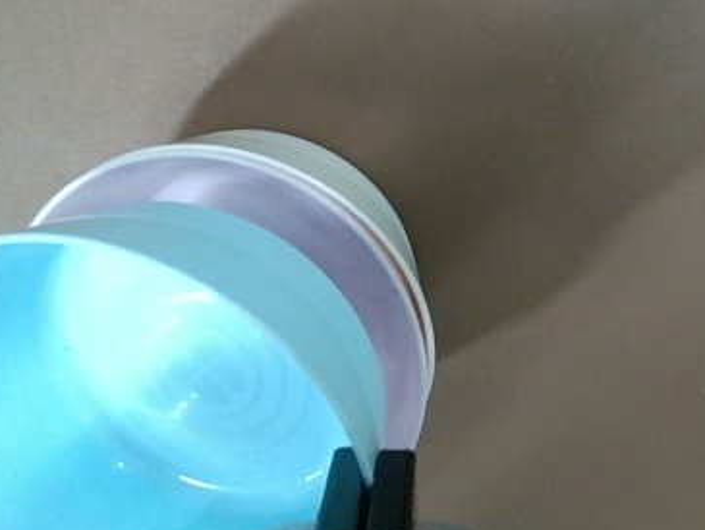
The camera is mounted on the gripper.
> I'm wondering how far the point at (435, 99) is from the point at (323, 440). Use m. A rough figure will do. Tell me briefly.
Looks like 0.10 m.
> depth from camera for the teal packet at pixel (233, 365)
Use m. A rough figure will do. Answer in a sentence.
I can't tell, because I don't see any teal packet.
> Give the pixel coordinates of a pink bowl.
(391, 331)
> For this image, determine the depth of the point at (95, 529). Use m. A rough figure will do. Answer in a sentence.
That's 0.21 m.
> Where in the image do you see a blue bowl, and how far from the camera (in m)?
(111, 399), 0.22 m
